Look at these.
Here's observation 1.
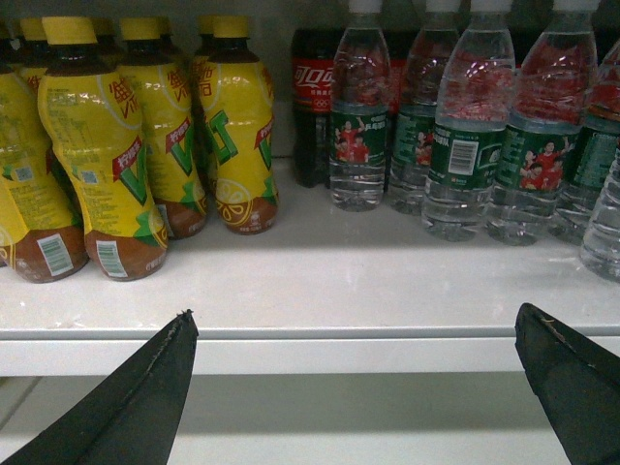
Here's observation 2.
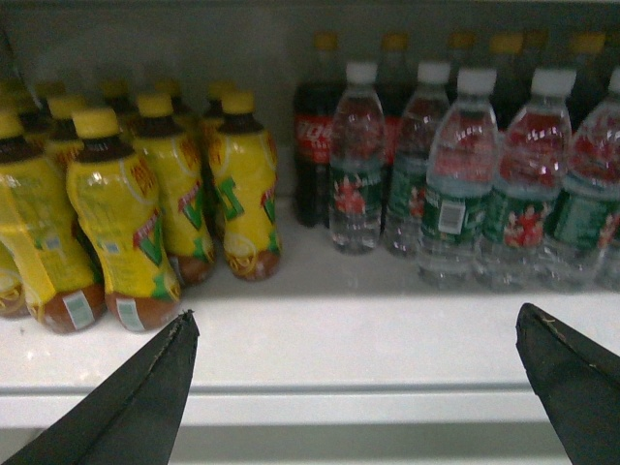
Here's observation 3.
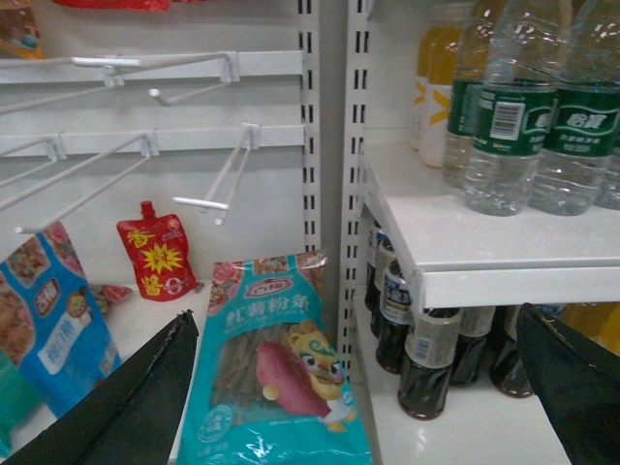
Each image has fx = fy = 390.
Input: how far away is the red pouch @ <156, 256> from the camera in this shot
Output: About 620 mm.
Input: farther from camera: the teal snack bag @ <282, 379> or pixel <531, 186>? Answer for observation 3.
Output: Farther: the teal snack bag @ <282, 379>
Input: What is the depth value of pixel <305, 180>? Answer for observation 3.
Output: I'd say 645 mm.
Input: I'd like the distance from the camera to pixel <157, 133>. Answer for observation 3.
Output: Looks like 545 mm.
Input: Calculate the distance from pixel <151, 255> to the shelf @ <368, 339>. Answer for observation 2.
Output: approx 214 mm
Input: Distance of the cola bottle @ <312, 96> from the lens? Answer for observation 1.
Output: Roughly 452 mm.
